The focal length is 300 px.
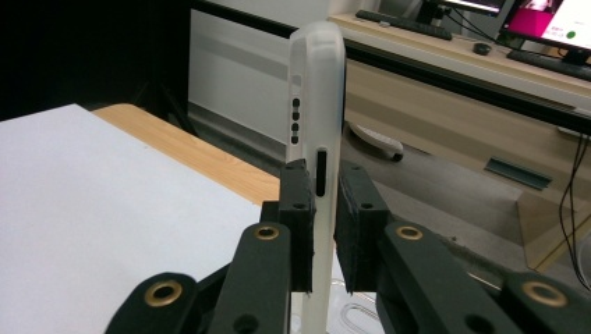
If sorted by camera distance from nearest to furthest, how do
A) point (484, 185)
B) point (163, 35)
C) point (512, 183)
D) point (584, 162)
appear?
point (584, 162), point (512, 183), point (163, 35), point (484, 185)

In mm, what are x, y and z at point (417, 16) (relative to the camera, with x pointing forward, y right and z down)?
(1530, 624, -768)

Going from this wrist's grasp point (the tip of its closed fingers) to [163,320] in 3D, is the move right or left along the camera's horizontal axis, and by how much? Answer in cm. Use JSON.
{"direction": "left", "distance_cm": 3.0}

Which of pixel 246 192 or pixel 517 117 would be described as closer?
pixel 246 192

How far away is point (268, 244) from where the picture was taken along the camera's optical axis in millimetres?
66

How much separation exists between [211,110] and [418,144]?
3.840 feet

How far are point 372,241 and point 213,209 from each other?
34.4 cm

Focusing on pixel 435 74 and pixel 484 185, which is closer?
pixel 435 74

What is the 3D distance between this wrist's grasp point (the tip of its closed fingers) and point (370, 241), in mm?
39

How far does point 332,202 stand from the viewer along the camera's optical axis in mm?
98

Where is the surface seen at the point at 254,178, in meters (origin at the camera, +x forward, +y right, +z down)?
(0.498, -0.066, 0.020)

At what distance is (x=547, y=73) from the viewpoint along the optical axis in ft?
3.524

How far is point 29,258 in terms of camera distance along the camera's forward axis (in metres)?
0.295

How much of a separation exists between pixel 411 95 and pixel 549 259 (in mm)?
893

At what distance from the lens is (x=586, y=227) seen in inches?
44.03

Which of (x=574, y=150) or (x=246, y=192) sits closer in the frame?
(x=246, y=192)

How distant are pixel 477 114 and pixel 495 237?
0.667 meters

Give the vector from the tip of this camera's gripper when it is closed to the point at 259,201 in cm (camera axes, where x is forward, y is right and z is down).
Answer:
(34.4, -6.1, 4.5)

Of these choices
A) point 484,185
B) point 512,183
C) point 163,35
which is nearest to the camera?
point 512,183

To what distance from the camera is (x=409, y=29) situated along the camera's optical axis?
4.360 ft

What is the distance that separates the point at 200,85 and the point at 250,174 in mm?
1419

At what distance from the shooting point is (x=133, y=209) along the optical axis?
371 mm

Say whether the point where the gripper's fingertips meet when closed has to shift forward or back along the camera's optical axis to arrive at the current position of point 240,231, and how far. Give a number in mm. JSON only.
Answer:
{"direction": "forward", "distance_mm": 260}

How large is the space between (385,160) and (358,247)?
1.851 metres

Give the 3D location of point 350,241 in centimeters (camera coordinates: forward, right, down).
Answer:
(8.1, 1.5, 2.0)

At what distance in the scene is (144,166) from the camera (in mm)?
442

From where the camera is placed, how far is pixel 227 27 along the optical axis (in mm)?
1488
